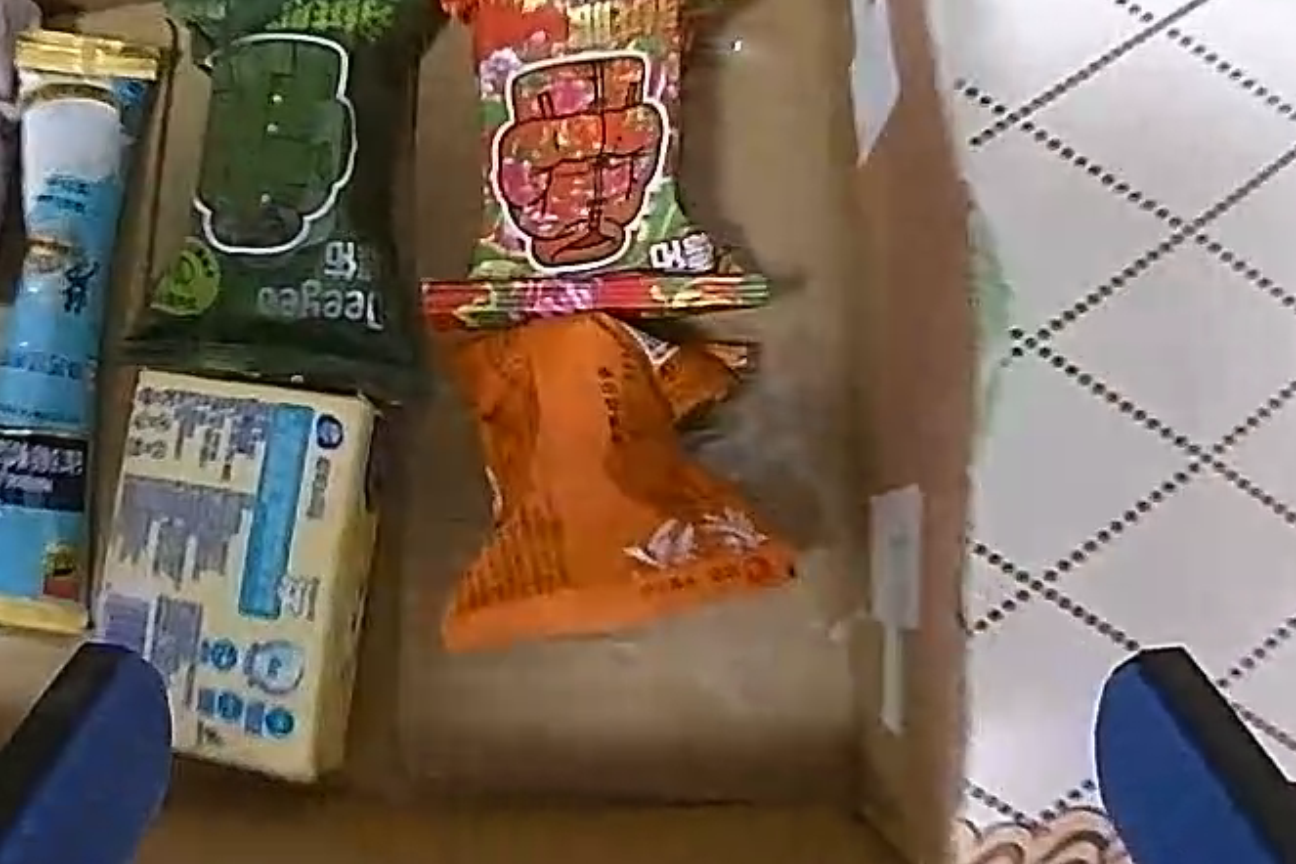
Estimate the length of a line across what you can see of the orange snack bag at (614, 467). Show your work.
Physical size ≈ 7.3 cm
Opposite edges: (611, 315), (619, 629)
Size in the image = √((619 - 611)² + (629 - 315)²) = 314 px
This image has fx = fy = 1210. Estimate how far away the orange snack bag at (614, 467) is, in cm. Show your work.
Distance from the camera = focal length · physical size / size in the image = 1210 · 7.3 / 314 = 28.1 cm
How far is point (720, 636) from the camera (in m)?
0.306
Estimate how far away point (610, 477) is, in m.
0.264
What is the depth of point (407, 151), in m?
0.339
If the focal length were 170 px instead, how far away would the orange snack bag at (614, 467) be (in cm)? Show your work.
Distance from the camera = focal length · physical size / size in the image = 170 · 7.3 / 314 = 4.0 cm
